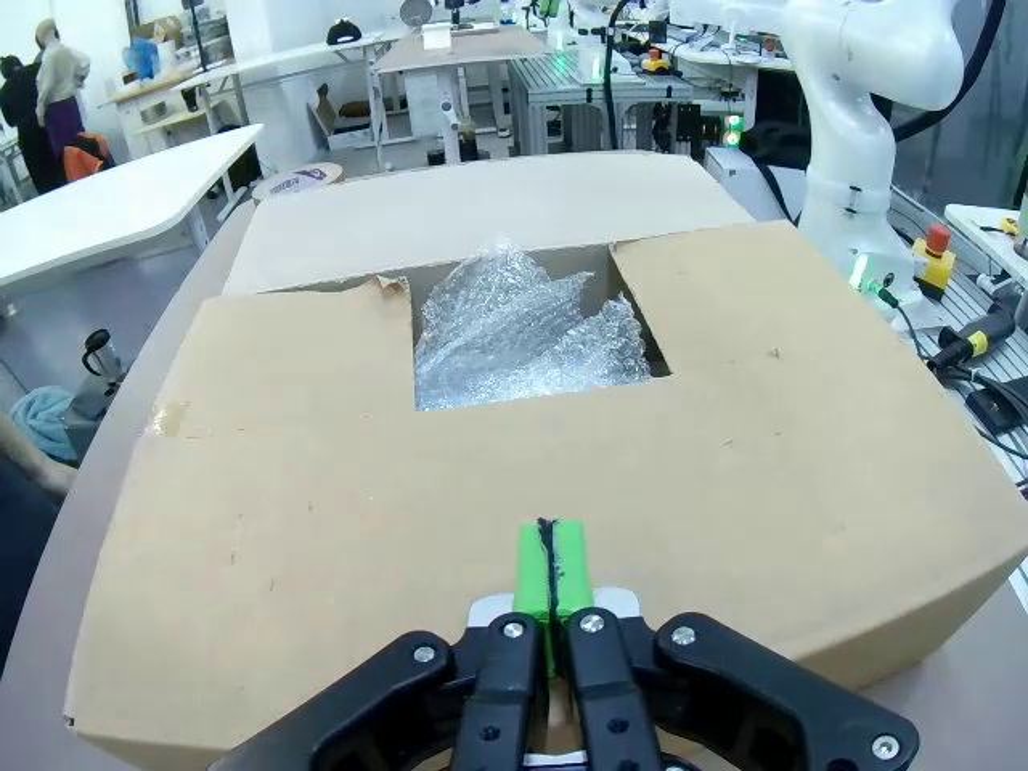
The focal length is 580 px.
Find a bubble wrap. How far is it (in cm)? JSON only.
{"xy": [508, 336], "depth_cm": 26.8}
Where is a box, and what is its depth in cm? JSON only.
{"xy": [794, 489], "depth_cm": 18.0}
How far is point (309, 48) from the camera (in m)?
2.677
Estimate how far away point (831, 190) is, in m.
0.587
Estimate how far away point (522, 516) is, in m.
0.182
